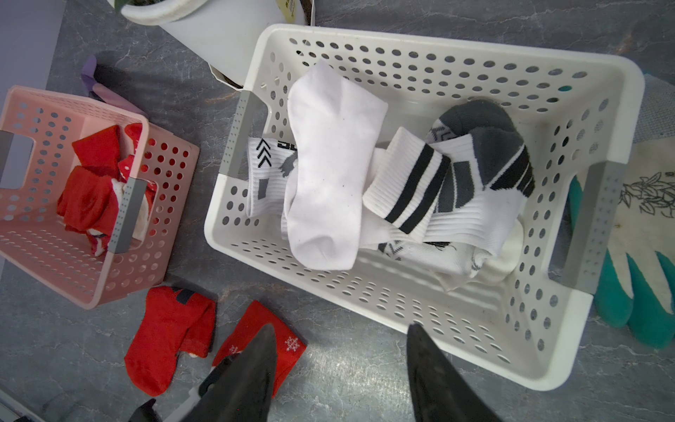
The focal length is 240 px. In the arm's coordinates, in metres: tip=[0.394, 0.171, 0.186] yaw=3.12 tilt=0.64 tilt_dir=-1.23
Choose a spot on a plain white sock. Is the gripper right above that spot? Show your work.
Plain white sock: at (328, 164)
Spot straight below the gripper: (379, 277)
Gap right in the picture ≈ -0.038 m
Gap up in the picture ≈ 0.099 m
Picture right, in the arm's axes = (cos(yaw), sin(yaw)) = (cos(3.12), sin(3.12)) = (-1.000, 0.022)
Picture up, in the arm's axes = (-sin(yaw), cos(yaw)) = (-0.022, -1.000)
Move = gap right × picture right + gap up × picture up = -0.038 × (-1.000, 0.022) + 0.099 × (-0.022, -1.000) = (0.036, -0.100) m
Goal = tip + move = (0.394, 0.171) + (0.036, -0.100) = (0.430, 0.071) m
Distance to move = √(0.036² + (-0.100)²) = 0.106 m
Lined up (within 0.02 m)? 0.106 ≥ 0.02, so no
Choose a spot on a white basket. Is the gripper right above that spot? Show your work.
White basket: at (438, 47)
Spot straight below the gripper: (379, 277)
Gap right in the picture ≈ 0.055 m
Gap up in the picture ≈ 0.176 m
Picture right, in the arm's axes = (cos(yaw), sin(yaw)) = (cos(3.12), sin(3.12)) = (-1.000, 0.022)
Picture up, in the arm's axes = (-sin(yaw), cos(yaw)) = (-0.022, -1.000)
Move = gap right × picture right + gap up × picture up = 0.055 × (-1.000, 0.022) + 0.176 × (-0.022, -1.000) = (-0.059, -0.175) m
Goal = tip + move = (0.394, 0.171) + (-0.059, -0.175) = (0.335, -0.004) m
Distance to move = √((-0.059)² + (-0.175)²) = 0.185 m
Lined up (within 0.02 m)? 0.185 ≥ 0.02, so no
